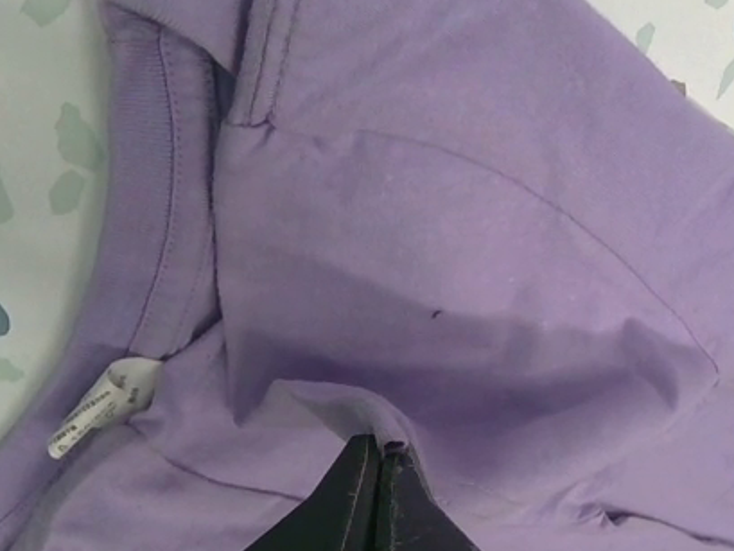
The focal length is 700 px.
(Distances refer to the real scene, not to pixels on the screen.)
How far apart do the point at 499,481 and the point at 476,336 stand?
0.188ft

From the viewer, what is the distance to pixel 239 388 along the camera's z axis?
206 mm

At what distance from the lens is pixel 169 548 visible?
212mm

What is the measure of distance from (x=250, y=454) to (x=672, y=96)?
177 millimetres

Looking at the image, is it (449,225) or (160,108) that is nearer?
(160,108)

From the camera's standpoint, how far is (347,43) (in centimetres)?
17.8

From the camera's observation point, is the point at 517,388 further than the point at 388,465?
Yes

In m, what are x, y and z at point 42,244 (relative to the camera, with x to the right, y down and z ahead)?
(-0.079, -0.007, 0.177)

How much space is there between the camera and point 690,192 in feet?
0.812

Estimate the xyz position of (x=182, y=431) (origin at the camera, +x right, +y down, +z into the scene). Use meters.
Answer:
(-0.053, 0.045, 0.202)

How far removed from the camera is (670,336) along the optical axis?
0.907 ft

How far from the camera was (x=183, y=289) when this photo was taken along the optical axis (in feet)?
0.622

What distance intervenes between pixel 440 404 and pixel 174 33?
143mm

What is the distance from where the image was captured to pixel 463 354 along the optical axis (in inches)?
9.32

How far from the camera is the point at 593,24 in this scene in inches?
7.99

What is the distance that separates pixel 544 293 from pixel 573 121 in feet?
0.194

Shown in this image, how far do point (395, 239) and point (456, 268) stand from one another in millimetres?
25

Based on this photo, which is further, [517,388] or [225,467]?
[517,388]

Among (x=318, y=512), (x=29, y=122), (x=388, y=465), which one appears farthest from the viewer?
(x=29, y=122)

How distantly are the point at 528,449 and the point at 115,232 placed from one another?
16.0 centimetres

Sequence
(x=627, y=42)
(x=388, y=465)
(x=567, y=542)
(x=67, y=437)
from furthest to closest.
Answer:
(x=567, y=542) → (x=627, y=42) → (x=67, y=437) → (x=388, y=465)

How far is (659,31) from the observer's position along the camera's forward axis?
0.219 m

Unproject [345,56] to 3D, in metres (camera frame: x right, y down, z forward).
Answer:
(-0.005, -0.054, 0.179)
